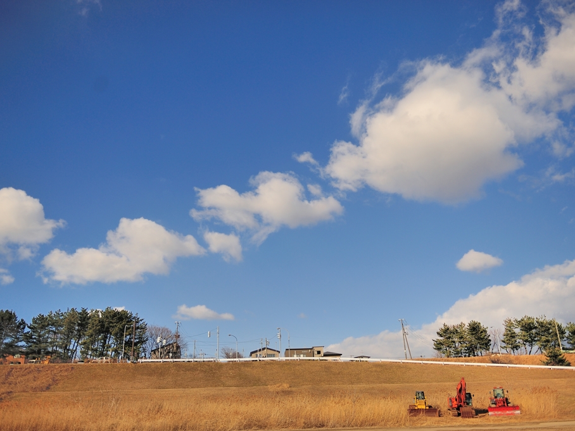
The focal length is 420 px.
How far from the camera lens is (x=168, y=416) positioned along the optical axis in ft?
75.4

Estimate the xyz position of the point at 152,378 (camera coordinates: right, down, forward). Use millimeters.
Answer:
(-21051, 25449, 64810)

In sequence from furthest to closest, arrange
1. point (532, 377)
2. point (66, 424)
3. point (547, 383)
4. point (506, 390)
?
point (532, 377), point (547, 383), point (506, 390), point (66, 424)

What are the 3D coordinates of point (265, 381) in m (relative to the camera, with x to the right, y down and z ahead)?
(-3.50, 25.97, 64.74)

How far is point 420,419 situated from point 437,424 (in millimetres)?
1934

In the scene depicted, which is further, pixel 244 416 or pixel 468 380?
pixel 468 380

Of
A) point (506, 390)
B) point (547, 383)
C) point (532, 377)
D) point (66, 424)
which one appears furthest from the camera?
point (532, 377)

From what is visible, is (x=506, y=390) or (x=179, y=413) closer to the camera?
(x=179, y=413)

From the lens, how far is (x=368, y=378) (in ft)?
215

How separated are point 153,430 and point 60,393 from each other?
39151 mm

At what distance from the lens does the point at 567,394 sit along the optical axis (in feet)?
112

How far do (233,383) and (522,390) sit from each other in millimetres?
40824

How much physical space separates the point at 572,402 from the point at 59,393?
54.8 metres

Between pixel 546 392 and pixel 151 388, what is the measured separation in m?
48.7

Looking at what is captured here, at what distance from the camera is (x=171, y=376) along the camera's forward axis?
65726 millimetres

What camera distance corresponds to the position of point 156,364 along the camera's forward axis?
2902 inches

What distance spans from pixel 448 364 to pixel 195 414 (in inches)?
2476

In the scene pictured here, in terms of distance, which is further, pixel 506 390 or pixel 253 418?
pixel 506 390

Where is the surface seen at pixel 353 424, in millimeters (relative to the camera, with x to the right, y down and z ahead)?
(3739, 11991, 23640)

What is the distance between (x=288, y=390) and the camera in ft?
163

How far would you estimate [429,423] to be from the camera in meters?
24.2

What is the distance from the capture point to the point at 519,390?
1458 inches

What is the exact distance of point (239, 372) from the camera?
2747 inches
